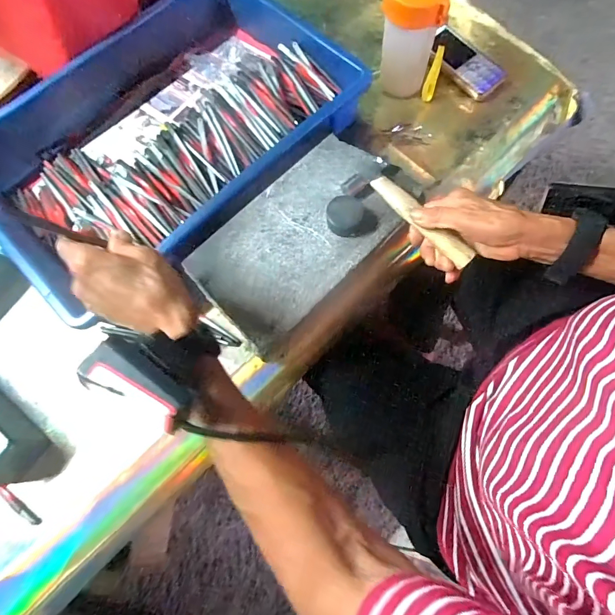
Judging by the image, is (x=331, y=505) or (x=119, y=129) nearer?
(x=331, y=505)

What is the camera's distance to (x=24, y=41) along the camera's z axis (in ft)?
1.522

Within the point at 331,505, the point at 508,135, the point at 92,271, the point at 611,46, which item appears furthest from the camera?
the point at 611,46

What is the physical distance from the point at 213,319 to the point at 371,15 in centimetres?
51.4

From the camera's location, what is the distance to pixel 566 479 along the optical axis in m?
0.216

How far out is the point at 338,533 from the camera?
0.755 ft

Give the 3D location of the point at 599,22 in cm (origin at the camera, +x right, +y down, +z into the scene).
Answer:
(102.8, -100.3, 121.5)

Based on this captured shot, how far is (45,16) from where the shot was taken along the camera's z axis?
1.389ft

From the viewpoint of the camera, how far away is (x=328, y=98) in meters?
0.458

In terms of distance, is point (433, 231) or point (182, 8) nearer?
point (433, 231)

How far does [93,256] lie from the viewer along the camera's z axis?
27.2 centimetres

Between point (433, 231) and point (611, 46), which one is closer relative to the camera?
point (433, 231)

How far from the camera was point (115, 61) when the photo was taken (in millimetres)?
490

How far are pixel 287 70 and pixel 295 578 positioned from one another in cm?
50.4

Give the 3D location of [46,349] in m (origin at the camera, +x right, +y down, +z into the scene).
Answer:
(-0.303, 0.047, 0.462)

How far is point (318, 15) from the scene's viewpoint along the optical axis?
0.537 meters

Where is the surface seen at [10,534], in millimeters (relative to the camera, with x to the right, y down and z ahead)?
(-298, 228, 411)

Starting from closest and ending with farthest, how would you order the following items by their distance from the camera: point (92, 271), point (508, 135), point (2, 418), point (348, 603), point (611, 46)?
1. point (348, 603)
2. point (92, 271)
3. point (2, 418)
4. point (508, 135)
5. point (611, 46)

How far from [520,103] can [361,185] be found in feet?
0.951

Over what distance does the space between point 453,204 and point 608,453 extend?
0.773ft

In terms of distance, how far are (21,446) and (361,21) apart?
679mm

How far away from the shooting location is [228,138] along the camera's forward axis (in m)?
0.432

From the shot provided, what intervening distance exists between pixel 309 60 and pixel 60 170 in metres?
0.339
